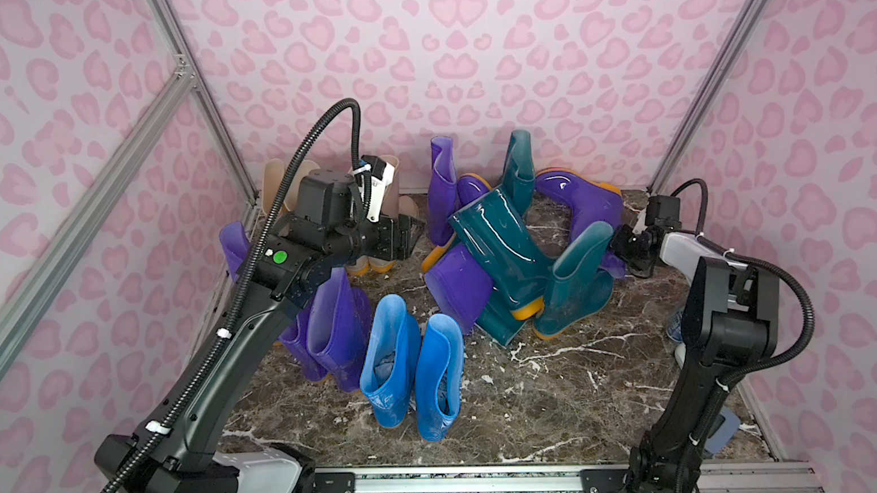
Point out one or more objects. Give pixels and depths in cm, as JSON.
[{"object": "blue rain boot lying", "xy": [443, 349], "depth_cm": 65.8}, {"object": "blue rain boot upright", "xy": [390, 326], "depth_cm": 76.8}, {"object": "aluminium base rail", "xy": [793, 492], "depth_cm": 76.7}, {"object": "aluminium corner frame post", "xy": [11, 327], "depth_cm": 53.4}, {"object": "purple rain boot lying", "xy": [448, 194], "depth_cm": 90.7}]
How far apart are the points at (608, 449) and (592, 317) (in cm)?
27.5
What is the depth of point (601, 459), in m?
0.789
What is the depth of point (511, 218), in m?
0.949
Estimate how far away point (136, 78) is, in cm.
81.5
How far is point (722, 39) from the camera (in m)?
0.934
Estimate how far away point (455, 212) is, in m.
0.933
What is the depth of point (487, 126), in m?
1.116
